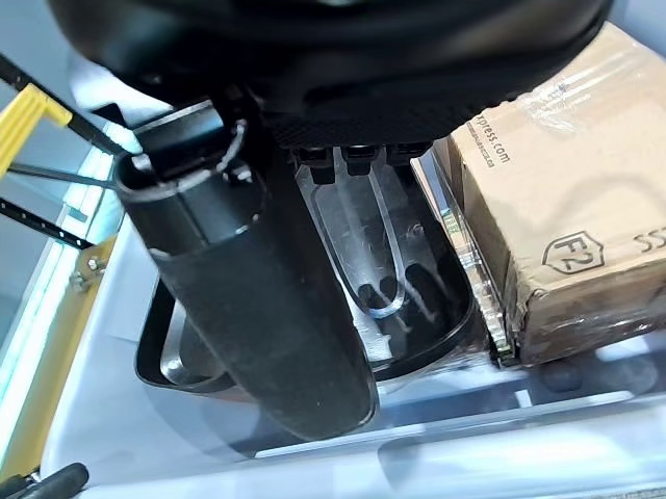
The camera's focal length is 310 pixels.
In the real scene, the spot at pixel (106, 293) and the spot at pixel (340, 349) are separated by 14.4 in, point to point.
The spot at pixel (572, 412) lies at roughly 5.1 in from the camera.
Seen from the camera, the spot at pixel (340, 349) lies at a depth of 3.2 in.
